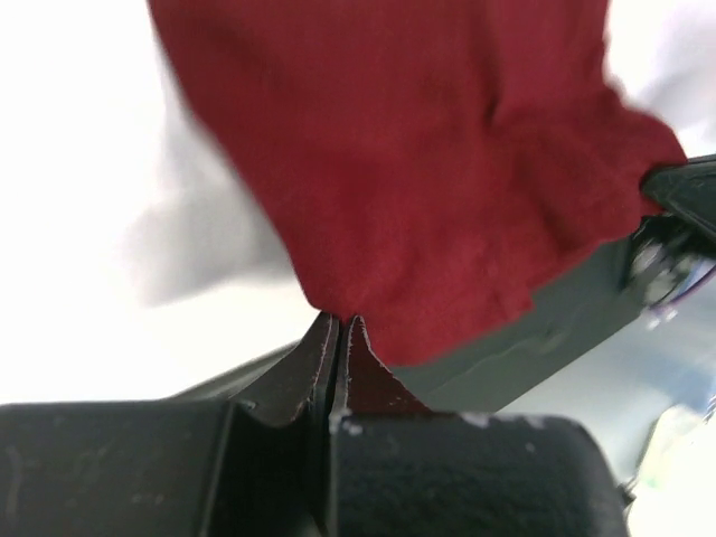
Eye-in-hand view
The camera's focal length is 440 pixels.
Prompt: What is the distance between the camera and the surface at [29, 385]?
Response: About 16.0 cm

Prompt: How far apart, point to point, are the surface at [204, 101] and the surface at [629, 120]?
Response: About 21.3 cm

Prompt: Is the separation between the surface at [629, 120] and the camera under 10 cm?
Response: No

